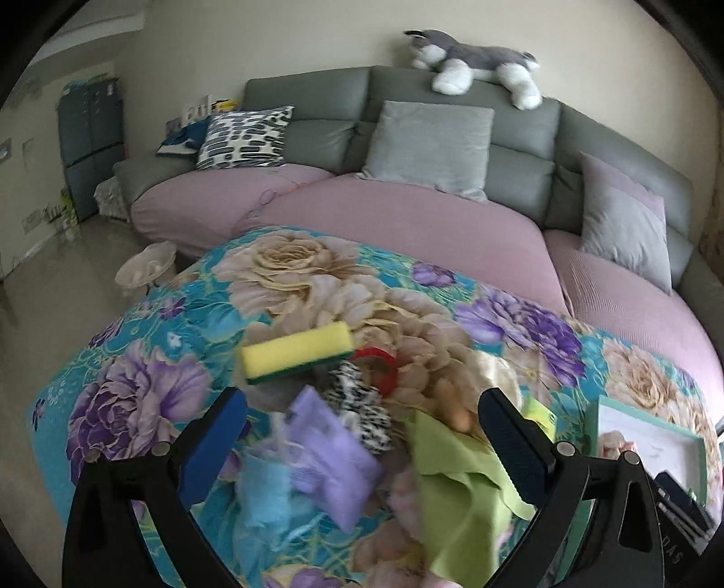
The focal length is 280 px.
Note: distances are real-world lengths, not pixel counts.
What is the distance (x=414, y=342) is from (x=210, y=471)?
264 millimetres

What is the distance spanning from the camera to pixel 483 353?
19.6 centimetres

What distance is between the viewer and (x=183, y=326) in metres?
0.293

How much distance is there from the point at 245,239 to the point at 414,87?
90.5 centimetres

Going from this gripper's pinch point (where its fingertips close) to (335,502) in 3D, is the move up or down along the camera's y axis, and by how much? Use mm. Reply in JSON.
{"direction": "down", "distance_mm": 91}

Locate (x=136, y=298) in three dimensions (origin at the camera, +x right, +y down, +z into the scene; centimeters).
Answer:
(-71.0, -4.0, 66.9)

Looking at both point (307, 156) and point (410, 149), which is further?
point (307, 156)

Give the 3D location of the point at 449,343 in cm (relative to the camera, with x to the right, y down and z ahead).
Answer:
(10.3, 3.8, 31.0)

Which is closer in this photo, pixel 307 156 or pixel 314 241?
pixel 314 241

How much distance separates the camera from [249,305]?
1.062ft

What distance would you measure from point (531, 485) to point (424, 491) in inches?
4.44

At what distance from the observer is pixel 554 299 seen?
0.429 metres

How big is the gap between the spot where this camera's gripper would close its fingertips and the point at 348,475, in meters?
0.081

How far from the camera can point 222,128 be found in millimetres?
902

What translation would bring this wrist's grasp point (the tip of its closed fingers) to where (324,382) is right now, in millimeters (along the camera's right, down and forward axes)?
(-35, 35, 132)

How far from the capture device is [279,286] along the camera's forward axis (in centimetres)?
36.1

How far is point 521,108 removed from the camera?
0.670 metres

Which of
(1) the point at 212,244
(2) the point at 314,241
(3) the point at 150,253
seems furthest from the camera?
(3) the point at 150,253

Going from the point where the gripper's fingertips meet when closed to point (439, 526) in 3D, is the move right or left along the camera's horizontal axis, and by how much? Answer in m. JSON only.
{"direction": "right", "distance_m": 0.049}

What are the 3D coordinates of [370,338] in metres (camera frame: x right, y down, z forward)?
(0.011, 0.030, 0.308)

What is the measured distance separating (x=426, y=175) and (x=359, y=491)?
805 mm

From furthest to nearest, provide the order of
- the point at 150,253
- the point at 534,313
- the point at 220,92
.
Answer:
the point at 220,92 → the point at 150,253 → the point at 534,313

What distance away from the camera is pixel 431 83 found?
0.762m

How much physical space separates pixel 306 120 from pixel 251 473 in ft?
4.322

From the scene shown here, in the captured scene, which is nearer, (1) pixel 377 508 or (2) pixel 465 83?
(1) pixel 377 508

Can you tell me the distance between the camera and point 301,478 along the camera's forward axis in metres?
0.144

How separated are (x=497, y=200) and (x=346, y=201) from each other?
53.4 centimetres
